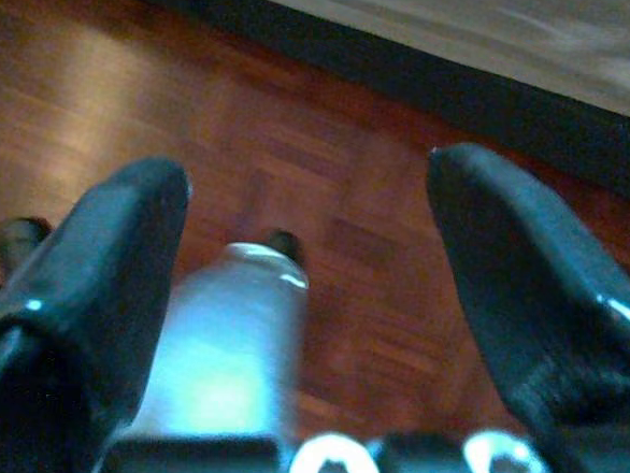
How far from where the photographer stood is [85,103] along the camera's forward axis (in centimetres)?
61.9

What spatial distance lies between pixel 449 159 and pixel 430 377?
0.670 meters

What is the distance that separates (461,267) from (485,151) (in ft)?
0.075

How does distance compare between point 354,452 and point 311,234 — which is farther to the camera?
point 311,234

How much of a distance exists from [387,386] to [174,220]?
2.167 ft

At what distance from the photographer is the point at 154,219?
2.85 inches

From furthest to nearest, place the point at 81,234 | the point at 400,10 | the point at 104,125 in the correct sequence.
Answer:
the point at 104,125, the point at 400,10, the point at 81,234

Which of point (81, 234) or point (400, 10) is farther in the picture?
point (400, 10)

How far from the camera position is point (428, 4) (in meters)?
0.382

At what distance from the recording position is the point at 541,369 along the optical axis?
0.211ft

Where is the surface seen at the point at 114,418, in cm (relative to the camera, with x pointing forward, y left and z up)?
(6.5, 3.0, -2.8)

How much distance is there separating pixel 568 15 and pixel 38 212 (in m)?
0.695

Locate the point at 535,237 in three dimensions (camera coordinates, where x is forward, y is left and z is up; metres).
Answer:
(0.063, -0.032, 0.000)

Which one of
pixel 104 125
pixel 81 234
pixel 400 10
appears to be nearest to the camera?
pixel 81 234

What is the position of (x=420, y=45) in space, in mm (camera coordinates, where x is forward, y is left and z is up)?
(459, -113, 206)

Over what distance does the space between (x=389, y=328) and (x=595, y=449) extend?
645 mm

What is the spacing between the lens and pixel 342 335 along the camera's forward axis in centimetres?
67.8

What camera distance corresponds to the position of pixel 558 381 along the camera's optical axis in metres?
0.062

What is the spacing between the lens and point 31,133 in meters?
0.617

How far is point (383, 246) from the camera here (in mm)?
676

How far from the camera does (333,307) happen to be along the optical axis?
0.676 meters

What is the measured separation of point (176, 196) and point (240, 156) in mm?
575

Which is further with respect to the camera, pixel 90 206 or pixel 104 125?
pixel 104 125
